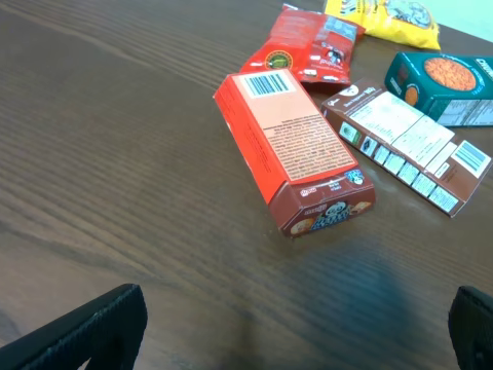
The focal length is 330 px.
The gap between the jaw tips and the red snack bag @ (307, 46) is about 0.313 meters.
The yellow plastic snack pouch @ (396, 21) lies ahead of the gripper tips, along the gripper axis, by 0.412 meters.
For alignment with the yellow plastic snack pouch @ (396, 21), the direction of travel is right.
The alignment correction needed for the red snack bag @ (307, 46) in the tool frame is 0.013 meters right and 0.049 meters up.
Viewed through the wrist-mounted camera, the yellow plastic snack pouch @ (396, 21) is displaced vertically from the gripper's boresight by 0.074 meters up.
